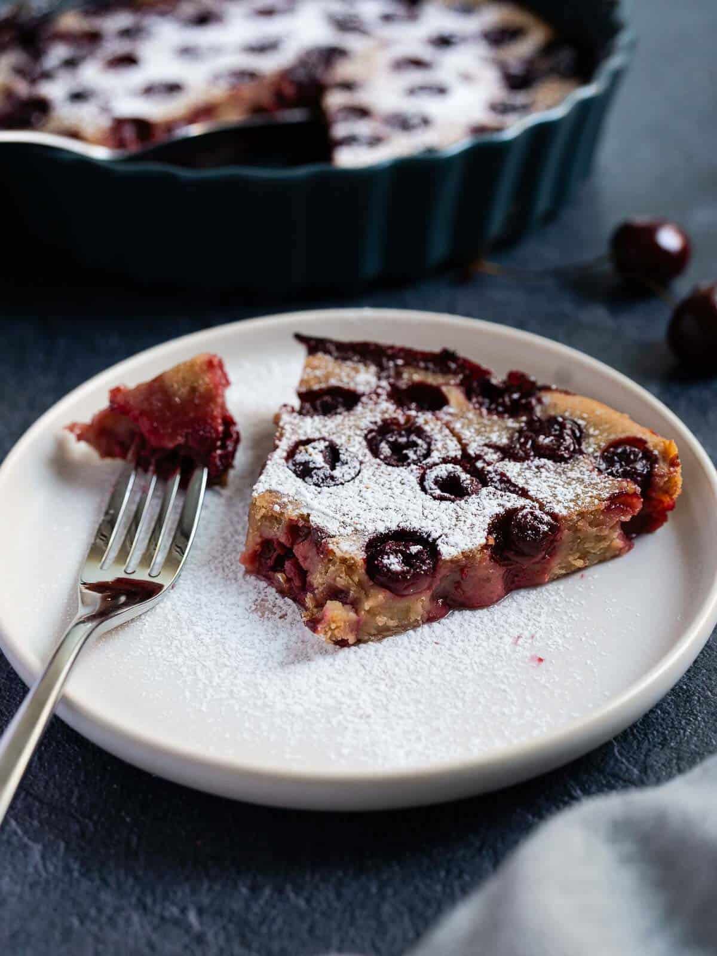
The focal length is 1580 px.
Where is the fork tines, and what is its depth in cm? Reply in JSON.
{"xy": [138, 522], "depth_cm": 41.8}
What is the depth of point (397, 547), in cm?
39.2
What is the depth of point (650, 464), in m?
0.417
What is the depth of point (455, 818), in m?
0.360
